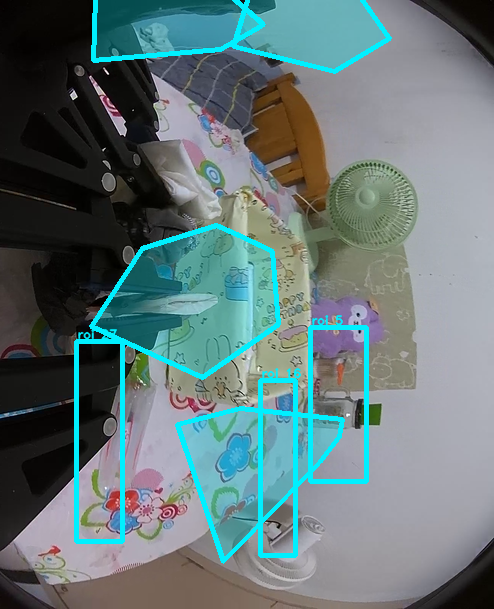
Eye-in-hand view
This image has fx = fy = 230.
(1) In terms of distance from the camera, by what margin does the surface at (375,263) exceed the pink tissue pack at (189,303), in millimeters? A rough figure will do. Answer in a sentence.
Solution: Measured from the camera, the surface at (375,263) sits behind the pink tissue pack at (189,303) by 445 mm.
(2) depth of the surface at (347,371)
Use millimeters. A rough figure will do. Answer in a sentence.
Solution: The range from the camera to the surface at (347,371) is 575 mm.
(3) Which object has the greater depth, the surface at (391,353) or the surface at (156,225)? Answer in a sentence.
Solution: Depth comparison of the surface at (391,353) and the surface at (156,225): the farther is the surface at (391,353).
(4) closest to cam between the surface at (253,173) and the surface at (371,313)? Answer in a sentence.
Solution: Out of the surface at (253,173) and the surface at (371,313), closest to the camera is the surface at (253,173).
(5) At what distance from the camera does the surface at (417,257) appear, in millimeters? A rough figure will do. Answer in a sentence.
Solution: In this image, the depth of the surface at (417,257) is roughly 489 mm.
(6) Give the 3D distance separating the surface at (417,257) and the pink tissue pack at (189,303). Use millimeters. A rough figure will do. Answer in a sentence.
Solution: The segment joining the surface at (417,257) and the pink tissue pack at (189,303) has a length of 654 mm.
